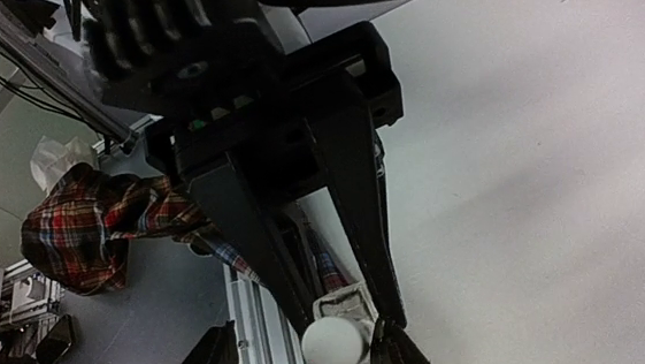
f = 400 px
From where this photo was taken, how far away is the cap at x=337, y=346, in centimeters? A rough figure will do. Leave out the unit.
9

